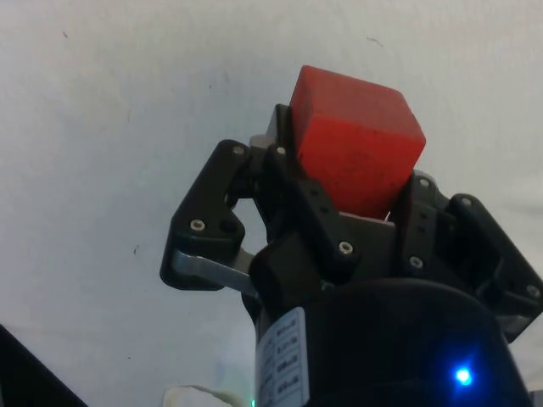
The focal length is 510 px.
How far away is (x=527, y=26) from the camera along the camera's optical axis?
43.5 cm

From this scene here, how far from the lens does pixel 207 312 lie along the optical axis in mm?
664

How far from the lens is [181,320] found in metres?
0.67

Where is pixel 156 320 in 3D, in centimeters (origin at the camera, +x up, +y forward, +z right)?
(-13.9, 67.1, -15.1)

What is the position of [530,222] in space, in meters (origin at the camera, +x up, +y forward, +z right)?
(-0.011, 0.578, 0.286)

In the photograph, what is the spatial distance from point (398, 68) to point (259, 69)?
0.12m

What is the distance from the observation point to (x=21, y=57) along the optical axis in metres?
0.44

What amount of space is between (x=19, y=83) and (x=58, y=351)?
0.40 metres

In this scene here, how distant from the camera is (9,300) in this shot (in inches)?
25.13

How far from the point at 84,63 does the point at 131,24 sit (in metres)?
0.06

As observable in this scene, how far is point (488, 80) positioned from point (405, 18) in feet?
0.33

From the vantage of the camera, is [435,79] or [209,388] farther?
[209,388]

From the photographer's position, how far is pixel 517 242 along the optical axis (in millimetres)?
600

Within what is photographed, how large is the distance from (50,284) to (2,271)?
0.175 ft

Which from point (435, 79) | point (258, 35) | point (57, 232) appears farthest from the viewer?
point (57, 232)

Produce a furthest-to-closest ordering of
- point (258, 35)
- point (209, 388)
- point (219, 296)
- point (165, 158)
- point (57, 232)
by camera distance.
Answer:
point (209, 388) → point (219, 296) → point (57, 232) → point (165, 158) → point (258, 35)

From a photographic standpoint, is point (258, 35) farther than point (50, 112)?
No

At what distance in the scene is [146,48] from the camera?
0.44 m

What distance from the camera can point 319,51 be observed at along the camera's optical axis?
443 millimetres

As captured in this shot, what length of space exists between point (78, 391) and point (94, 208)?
1.201 feet

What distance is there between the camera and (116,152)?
0.50 m

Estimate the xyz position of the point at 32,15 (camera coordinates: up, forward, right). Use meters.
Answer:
(0.158, 0.416, -0.193)
